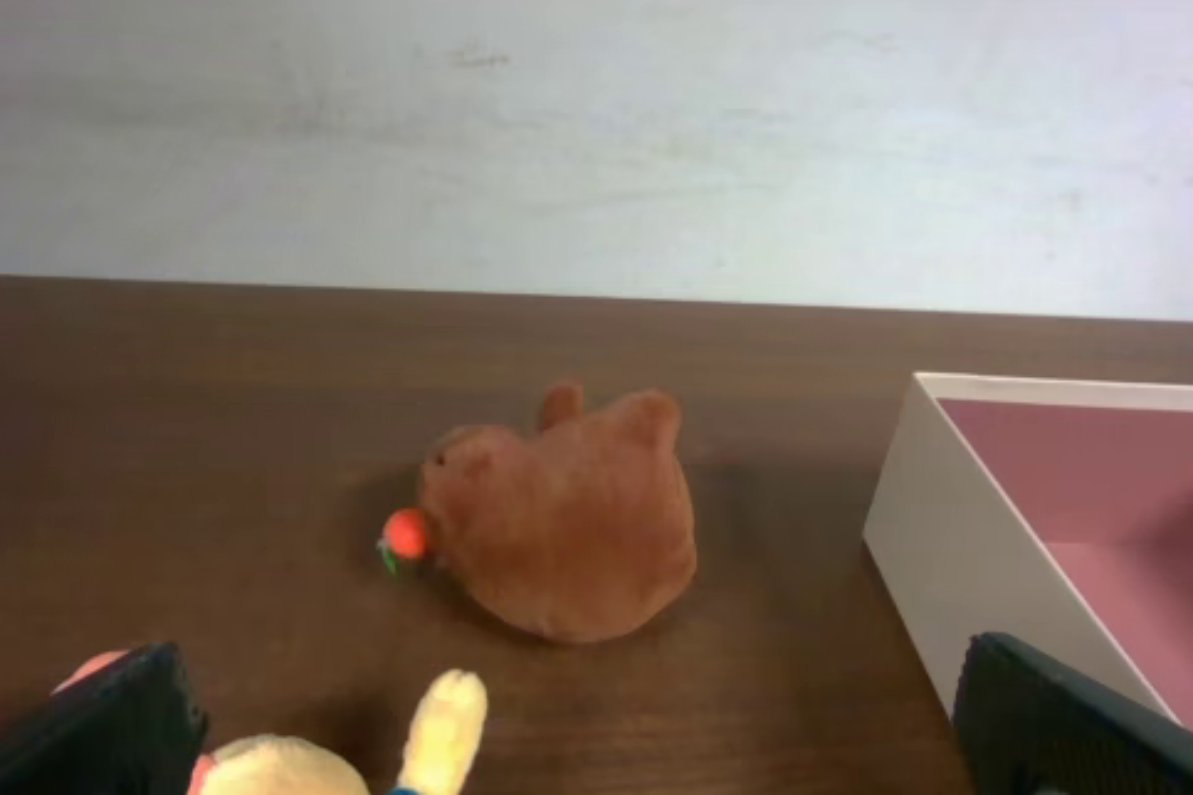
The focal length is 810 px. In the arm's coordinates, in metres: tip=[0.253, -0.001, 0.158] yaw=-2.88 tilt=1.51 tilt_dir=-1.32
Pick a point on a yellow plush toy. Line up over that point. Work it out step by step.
Yellow plush toy: pixel (282, 791)
Going straight down, the gripper lands: below the image
Offset right in the image ≈ -0.068 m
Offset up in the image ≈ 0.056 m
Image right, in the arm's axes = (cos(yaw), sin(yaw)) = (cos(-2.88), sin(-2.88)) = (-0.966, -0.259)
Image up, in the arm's axes = (-sin(yaw), cos(yaw)) = (0.259, -0.966)
Move = offset right × image right + offset up × image up = -0.068 × (-0.966, -0.259) + 0.056 × (0.259, -0.966) = (0.080, -0.036) m
New position = tip + move = (0.253, -0.001) + (0.080, -0.036) = (0.333, -0.037) m
Distance to move = √(0.080² + (-0.036)²) = 0.088 m
Lined up before moving (within 0.02 m)? 0.088 ≥ 0.02, so no
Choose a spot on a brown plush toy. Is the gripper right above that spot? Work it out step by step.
Brown plush toy: pixel (552, 517)
Going straight down, the gripper lands: below the image
Offset right in the image ≈ -0.004 m
Offset up in the image ≈ 0.170 m
Image right, in the arm's axes = (cos(yaw), sin(yaw)) = (cos(-2.88), sin(-2.88)) = (-0.966, -0.259)
Image up, in the arm's axes = (-sin(yaw), cos(yaw)) = (0.259, -0.966)
Move = offset right × image right + offset up × image up = -0.004 × (-0.966, -0.259) + 0.170 × (0.259, -0.966) = (0.048, -0.163) m
New position = tip + move = (0.253, -0.001) + (0.048, -0.163) = (0.301, -0.164) m
Distance to move = √(0.048² + (-0.163)²) = 0.170 m
Lined up (within 0.02 m)? 0.170 ≥ 0.02, so no
